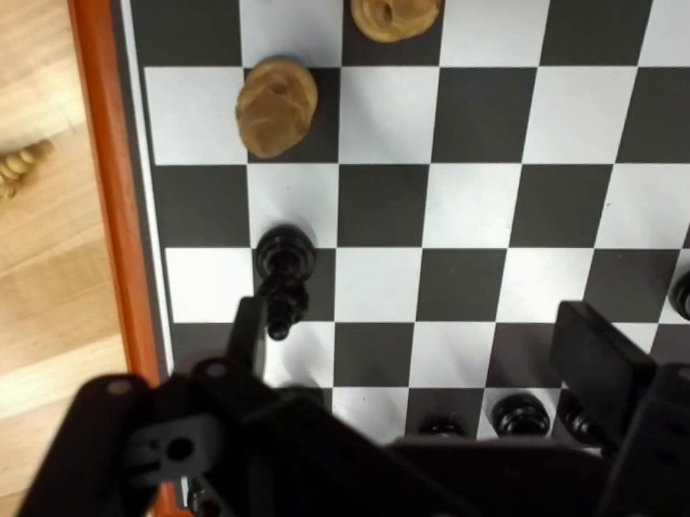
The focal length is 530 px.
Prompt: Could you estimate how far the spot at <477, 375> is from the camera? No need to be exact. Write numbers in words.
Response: Twenty-seven centimetres.

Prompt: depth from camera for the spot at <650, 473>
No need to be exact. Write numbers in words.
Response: Eight centimetres.

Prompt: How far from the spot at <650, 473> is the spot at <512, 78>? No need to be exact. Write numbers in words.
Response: Seventeen centimetres.

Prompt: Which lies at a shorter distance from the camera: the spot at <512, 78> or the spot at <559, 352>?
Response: The spot at <559, 352>.

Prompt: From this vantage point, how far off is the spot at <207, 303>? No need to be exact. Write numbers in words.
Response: Twenty-five centimetres.

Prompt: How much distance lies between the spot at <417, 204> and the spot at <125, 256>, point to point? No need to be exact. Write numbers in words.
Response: Fourteen centimetres.

